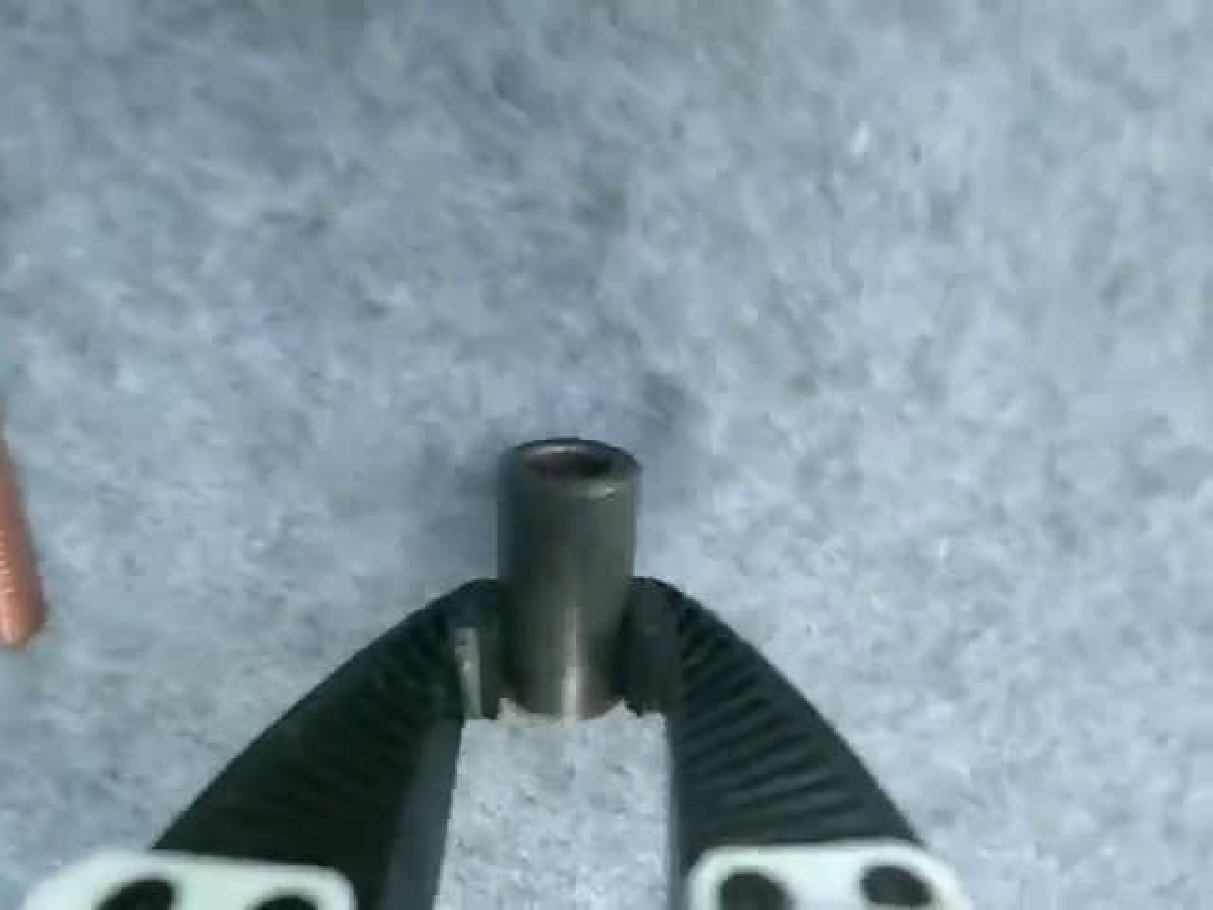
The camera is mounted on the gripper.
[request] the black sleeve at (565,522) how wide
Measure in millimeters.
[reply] Approx. 17 millimeters.
